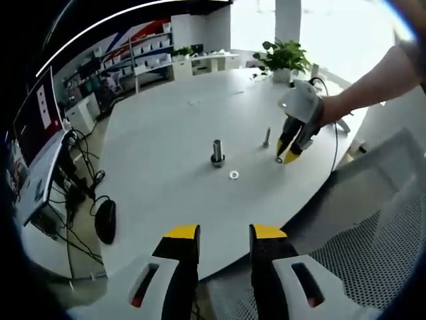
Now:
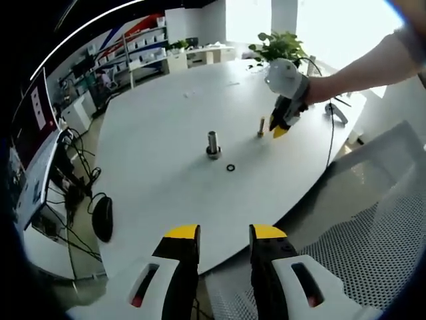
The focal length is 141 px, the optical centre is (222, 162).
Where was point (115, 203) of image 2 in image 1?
[119, 207]
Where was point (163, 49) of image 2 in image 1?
[168, 54]
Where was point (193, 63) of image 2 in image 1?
[198, 70]
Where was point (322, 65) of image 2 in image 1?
[325, 73]
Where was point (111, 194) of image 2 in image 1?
[115, 197]
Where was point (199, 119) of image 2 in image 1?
[204, 126]
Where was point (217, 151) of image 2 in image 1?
[222, 159]
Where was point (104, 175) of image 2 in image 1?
[108, 178]
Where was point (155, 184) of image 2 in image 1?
[159, 190]
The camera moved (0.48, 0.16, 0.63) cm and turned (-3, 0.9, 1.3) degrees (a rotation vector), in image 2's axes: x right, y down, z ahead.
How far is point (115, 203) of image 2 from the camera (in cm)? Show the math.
Same point in image 1: (119, 207)
Lens distortion: too large to triangulate
Depth: about 26.3 cm
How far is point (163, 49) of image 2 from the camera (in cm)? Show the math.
Same point in image 1: (168, 54)
Lens distortion: too large to triangulate
Depth: about 220.6 cm
